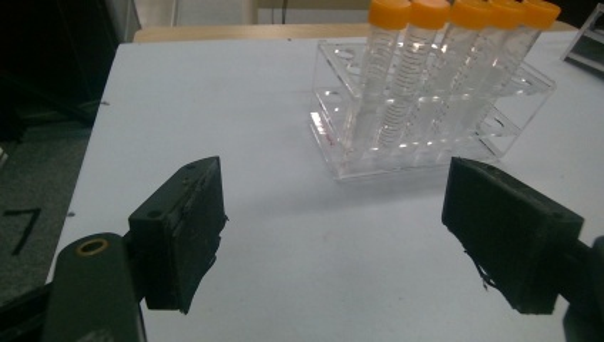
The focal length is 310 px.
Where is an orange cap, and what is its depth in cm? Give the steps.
Pixel: (391, 22)
Endpoints: (369, 14), (409, 14)
Apparent size = 409 - 369 = 40 px
Actual size ≈ 2.0 cm
Distance from the camera = focal length × actual size / apparent size = 310 × 2.0 / 40 = 15.5 cm
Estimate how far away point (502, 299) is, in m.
0.177
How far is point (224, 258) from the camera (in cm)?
18.0
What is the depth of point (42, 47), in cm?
104.5
